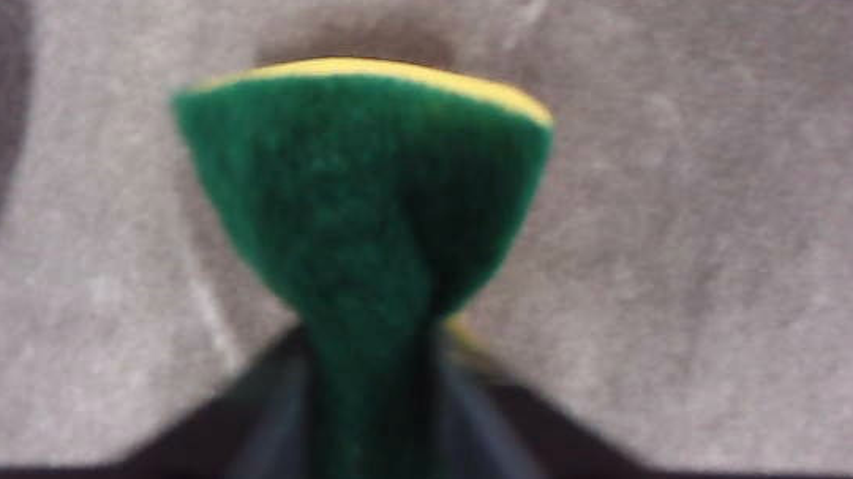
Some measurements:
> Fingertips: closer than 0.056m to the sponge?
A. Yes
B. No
A
